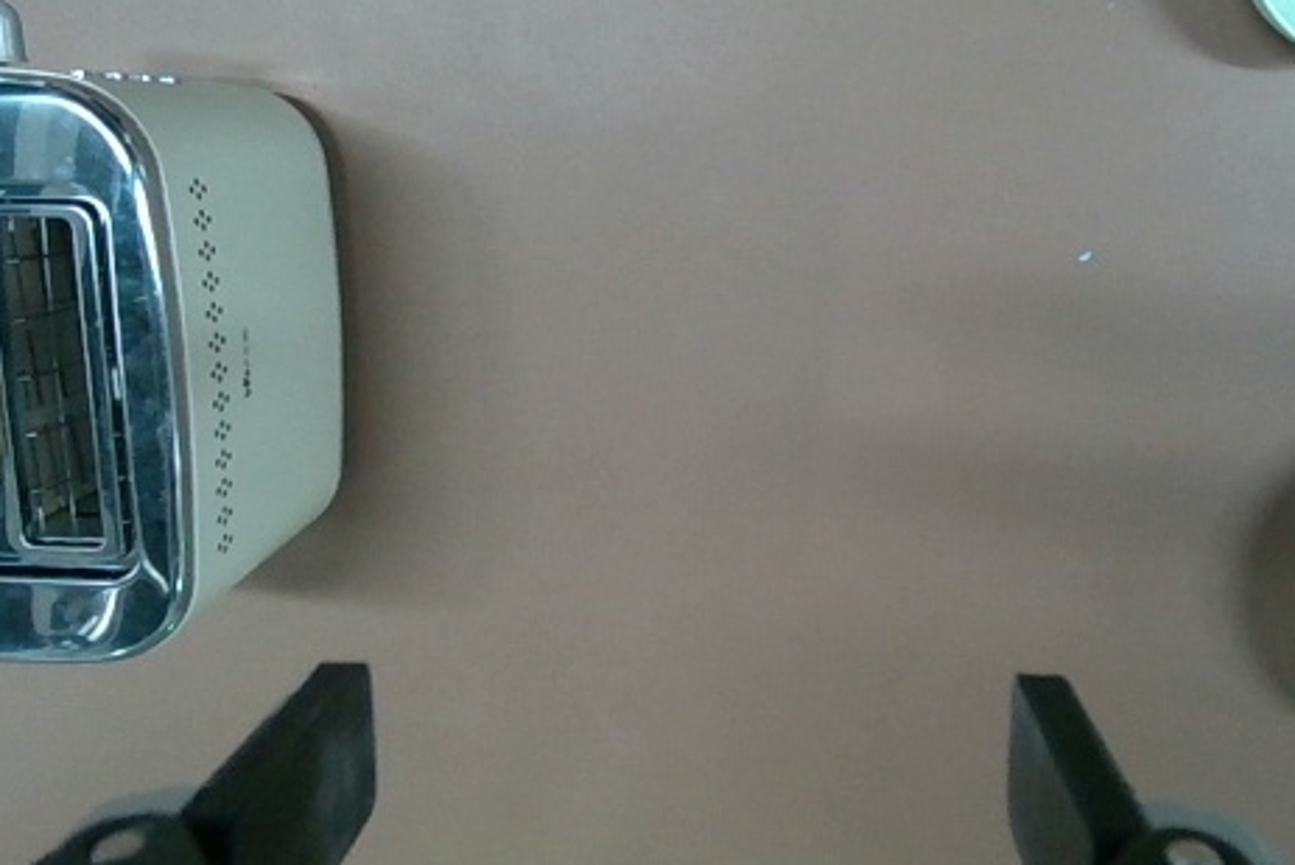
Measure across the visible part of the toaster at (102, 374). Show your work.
Real size ≈ 25.0 cm
Edge pixels: (102, 74), (102, 659)
Apparent size = 659 − 74 = 585 px
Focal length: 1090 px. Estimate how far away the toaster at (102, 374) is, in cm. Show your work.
Depth = focal length × real size ÷ apparent size = 1090 × 25.0 ÷ 585 = 46.6 cm
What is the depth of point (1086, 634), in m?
0.624
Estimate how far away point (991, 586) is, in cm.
62.2
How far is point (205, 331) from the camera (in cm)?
46.0
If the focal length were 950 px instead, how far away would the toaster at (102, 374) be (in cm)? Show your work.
Depth = focal length × real size ÷ apparent size = 950 × 25.0 ÷ 585 = 40.6 cm
